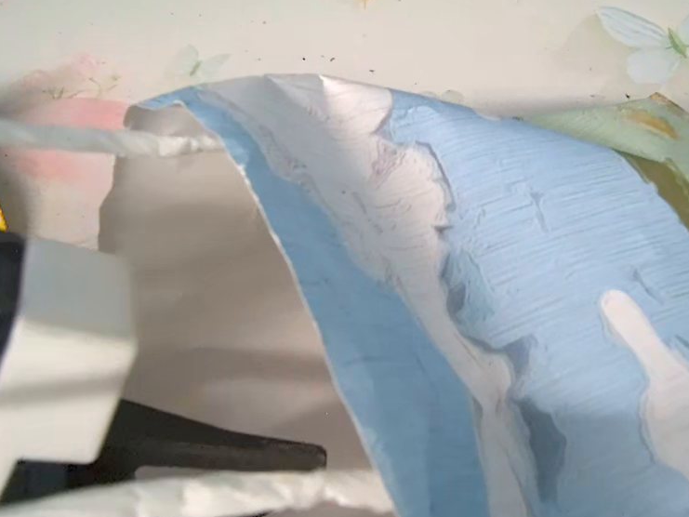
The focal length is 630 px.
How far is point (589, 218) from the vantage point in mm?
161

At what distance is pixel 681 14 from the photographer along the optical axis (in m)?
0.44

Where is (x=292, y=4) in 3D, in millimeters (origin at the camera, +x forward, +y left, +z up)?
(512, 38, 194)

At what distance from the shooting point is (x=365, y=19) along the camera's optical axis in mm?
490

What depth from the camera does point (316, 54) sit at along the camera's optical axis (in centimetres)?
48.1

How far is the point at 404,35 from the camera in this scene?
1.562 feet

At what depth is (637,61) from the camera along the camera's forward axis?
0.43m

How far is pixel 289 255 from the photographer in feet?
0.35

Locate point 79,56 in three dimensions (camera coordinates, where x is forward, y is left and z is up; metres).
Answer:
(0.522, 0.204, 0.150)

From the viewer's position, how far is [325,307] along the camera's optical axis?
10.4cm

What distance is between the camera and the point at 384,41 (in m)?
0.48
